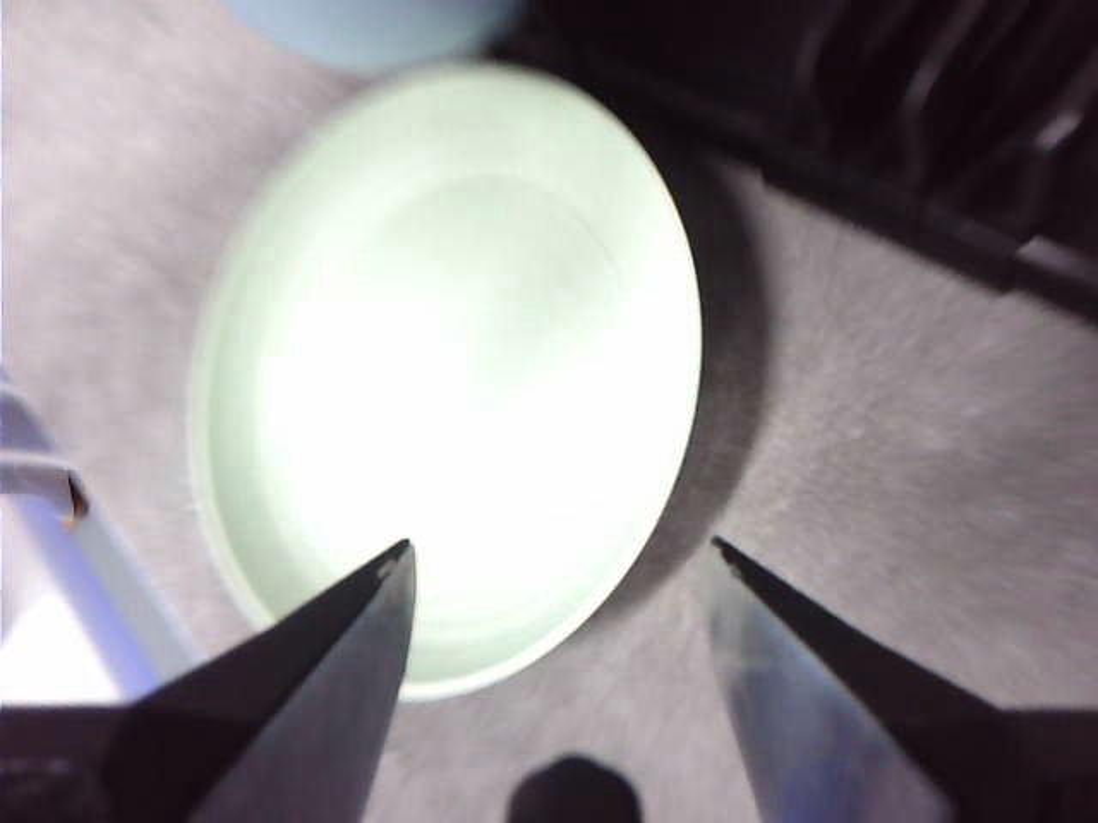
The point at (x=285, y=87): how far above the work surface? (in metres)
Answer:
0.000
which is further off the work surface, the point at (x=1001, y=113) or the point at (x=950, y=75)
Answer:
point at (x=950, y=75)
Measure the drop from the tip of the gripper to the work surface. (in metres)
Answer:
0.102
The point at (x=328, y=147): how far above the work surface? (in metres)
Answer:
0.028
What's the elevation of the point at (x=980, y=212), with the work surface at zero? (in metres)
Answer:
0.028
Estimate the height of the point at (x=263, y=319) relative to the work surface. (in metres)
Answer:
0.019
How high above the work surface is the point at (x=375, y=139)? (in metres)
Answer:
0.023
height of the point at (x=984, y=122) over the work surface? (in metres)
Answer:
0.039
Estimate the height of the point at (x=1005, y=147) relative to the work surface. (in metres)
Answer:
0.031
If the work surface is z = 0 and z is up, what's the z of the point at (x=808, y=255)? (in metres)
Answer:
0.000
